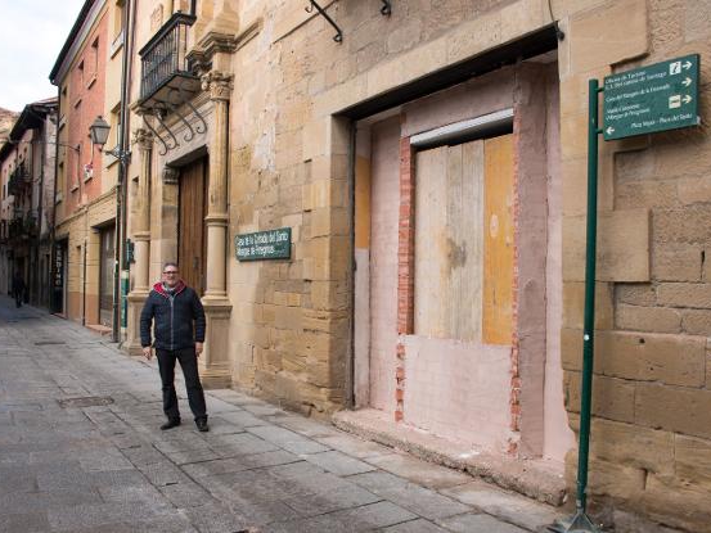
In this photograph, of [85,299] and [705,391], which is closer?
[705,391]

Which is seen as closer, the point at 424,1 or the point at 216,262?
the point at 424,1

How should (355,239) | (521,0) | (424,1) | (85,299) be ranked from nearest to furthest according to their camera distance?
(521,0)
(424,1)
(355,239)
(85,299)

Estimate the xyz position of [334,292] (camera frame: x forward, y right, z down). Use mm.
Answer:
(6723, -203, 255)

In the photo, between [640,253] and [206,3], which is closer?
[640,253]

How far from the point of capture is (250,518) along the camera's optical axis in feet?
13.5

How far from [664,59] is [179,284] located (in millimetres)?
4839

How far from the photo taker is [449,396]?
567 centimetres

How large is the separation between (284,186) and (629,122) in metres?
4.68

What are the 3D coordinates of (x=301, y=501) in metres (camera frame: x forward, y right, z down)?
(4.42, -0.35, 1.53)

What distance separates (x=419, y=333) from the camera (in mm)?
6061

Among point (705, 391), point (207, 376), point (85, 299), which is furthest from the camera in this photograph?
point (85, 299)

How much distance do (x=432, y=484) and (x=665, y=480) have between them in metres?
1.69

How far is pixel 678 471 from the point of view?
3.53m

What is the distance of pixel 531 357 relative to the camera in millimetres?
4904

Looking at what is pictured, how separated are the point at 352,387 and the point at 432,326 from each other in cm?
134

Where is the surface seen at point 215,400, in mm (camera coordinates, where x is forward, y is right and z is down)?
(8219, -1688, 1612)

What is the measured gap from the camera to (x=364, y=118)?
6.82 m

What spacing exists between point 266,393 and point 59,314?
1904 centimetres

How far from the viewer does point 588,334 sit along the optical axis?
3811 millimetres

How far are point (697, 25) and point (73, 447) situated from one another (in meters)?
5.50

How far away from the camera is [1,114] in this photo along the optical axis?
2189 inches

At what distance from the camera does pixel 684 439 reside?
3.52 m
